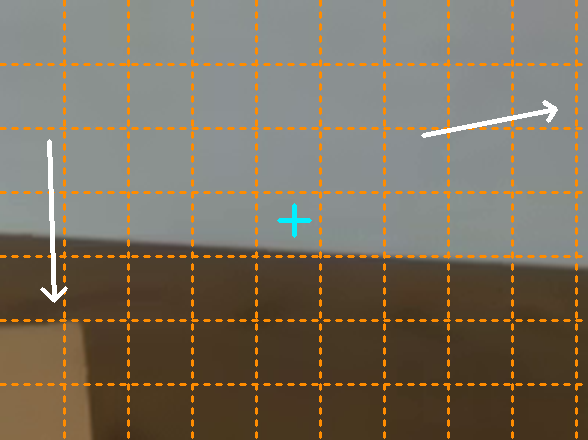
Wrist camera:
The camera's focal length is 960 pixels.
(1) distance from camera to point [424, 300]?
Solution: Approx. 608 mm.
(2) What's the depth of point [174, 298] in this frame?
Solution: Approx. 583 mm.
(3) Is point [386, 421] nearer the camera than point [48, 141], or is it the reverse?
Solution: Point [386, 421].
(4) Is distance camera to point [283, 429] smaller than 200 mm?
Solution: No.
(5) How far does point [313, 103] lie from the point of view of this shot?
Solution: Approx. 615 mm.
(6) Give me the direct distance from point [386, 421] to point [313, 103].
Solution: Approx. 220 mm.
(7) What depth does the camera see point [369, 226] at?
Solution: Approx. 653 mm.
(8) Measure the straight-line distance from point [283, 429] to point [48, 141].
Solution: Approx. 265 mm.
